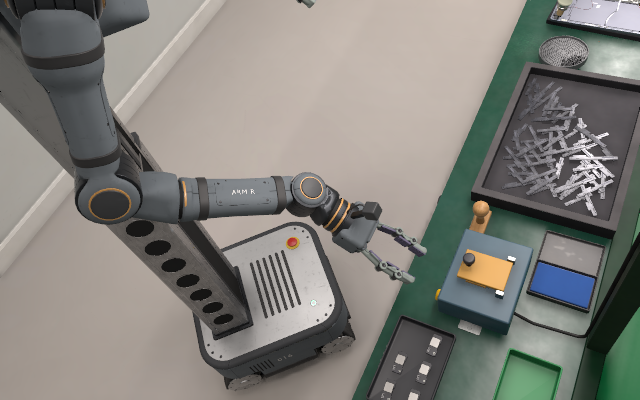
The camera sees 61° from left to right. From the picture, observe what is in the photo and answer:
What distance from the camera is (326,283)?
5.551 feet

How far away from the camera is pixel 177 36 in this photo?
2843 millimetres

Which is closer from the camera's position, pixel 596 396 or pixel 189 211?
pixel 189 211

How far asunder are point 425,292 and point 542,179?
347 millimetres

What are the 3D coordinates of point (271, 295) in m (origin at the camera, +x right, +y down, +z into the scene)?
(-0.152, 0.300, 1.708)

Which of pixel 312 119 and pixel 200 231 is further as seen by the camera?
pixel 312 119

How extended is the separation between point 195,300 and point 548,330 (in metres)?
0.896

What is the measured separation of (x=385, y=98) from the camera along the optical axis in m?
2.420

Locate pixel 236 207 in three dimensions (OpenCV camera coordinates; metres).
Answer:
(-0.135, 0.012, 0.882)

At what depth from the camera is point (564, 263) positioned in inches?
40.77

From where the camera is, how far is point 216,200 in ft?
2.845

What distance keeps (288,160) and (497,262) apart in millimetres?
1450

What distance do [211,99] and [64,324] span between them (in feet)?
3.966

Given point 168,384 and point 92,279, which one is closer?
point 168,384

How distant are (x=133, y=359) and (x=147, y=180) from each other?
1.346 metres

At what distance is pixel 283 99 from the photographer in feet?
8.372

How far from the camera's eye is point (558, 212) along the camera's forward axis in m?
1.062

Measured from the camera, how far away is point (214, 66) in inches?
109.98

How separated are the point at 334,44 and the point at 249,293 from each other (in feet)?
4.827

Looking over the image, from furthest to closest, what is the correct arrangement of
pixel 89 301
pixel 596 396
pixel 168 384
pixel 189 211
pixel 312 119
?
pixel 312 119, pixel 89 301, pixel 168 384, pixel 596 396, pixel 189 211

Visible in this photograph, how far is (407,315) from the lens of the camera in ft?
3.430

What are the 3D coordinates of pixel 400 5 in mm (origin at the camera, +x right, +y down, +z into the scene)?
(408, -987, 2759)

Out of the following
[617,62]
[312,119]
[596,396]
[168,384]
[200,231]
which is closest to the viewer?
[596,396]
